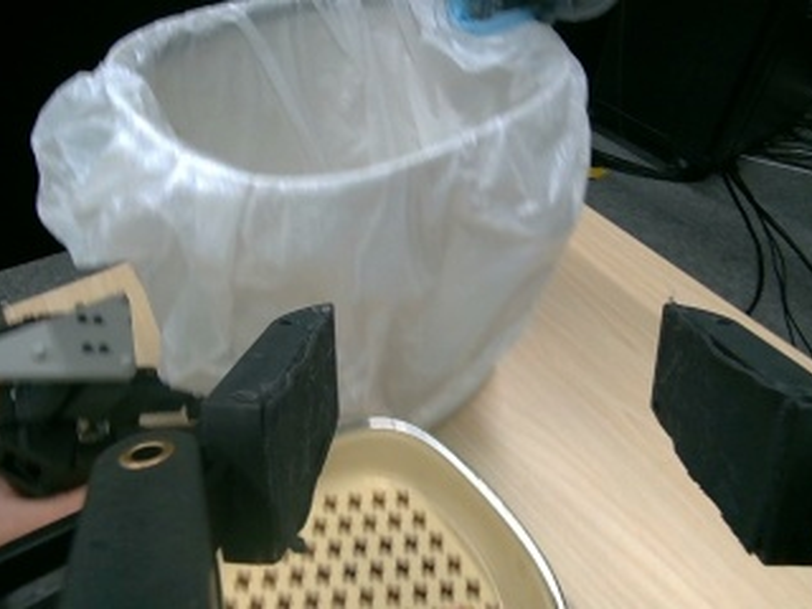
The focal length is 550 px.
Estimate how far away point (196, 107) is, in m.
0.310
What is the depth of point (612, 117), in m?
1.792
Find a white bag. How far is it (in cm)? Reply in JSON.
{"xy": [308, 153], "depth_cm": 38.2}
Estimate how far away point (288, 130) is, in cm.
36.3
